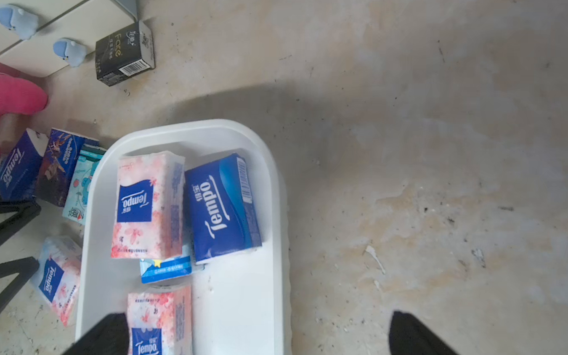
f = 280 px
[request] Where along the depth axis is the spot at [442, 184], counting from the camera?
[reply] The estimated depth of the spot at [442, 184] from the camera is 21.8 centimeters.
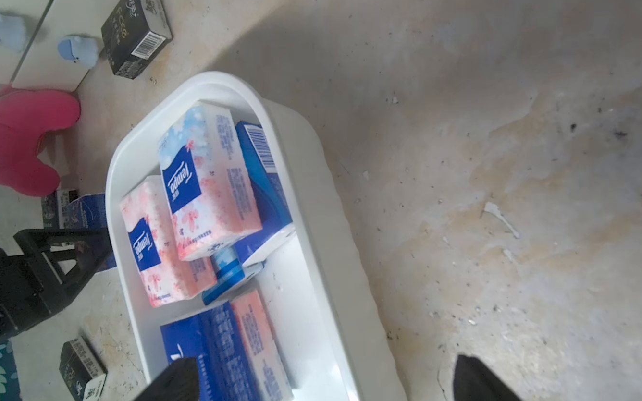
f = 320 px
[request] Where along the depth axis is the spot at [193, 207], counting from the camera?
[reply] The estimated depth of the spot at [193, 207] from the camera is 17.7 centimeters.
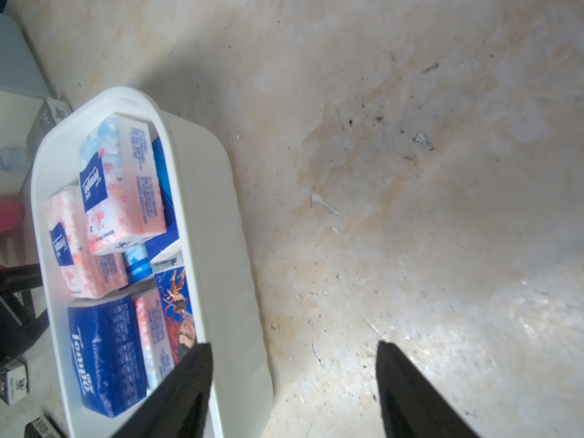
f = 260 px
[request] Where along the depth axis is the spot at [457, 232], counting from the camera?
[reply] The estimated depth of the spot at [457, 232] from the camera is 13.9 centimeters.
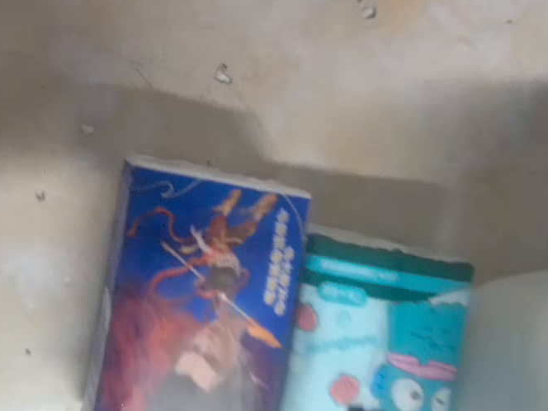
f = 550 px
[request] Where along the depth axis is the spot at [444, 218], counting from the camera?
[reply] The estimated depth of the spot at [444, 218] from the camera is 21.3 centimeters.
